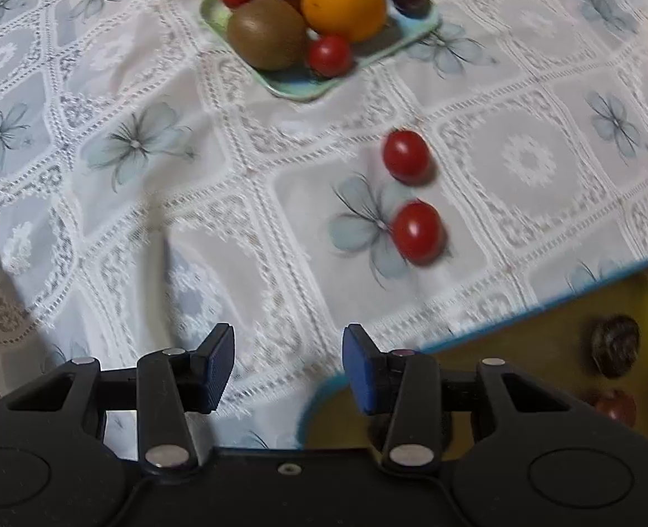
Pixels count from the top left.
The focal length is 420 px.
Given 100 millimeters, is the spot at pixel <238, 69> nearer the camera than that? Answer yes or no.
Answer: no
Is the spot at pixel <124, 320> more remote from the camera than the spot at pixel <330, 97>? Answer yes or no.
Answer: no
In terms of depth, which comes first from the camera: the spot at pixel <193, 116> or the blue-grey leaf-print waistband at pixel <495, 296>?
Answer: No blue-grey leaf-print waistband in view, so I can't say.
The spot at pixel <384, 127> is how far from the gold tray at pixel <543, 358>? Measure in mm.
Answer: around 195 millimeters
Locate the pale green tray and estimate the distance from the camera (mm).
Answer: <415, 35>, 311 millimeters
